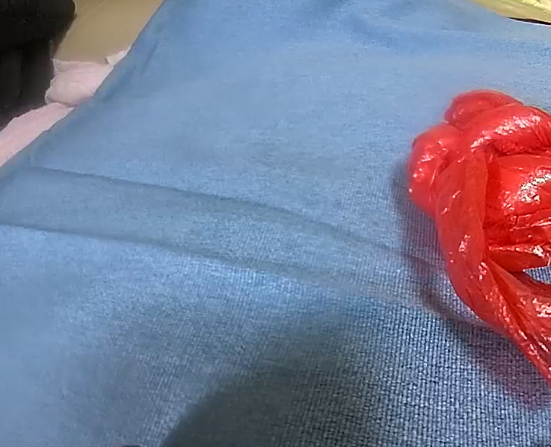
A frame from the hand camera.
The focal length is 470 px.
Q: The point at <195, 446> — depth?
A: 10.9 cm
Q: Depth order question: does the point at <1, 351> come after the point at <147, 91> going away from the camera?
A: No
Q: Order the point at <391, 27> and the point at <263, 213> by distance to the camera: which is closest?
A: The point at <263, 213>
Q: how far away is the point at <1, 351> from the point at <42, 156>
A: 17.9 cm
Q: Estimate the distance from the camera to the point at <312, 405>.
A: 11.4 cm
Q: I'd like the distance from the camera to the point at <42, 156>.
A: 29.1 cm
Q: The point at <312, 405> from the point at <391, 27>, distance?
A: 37.2 cm
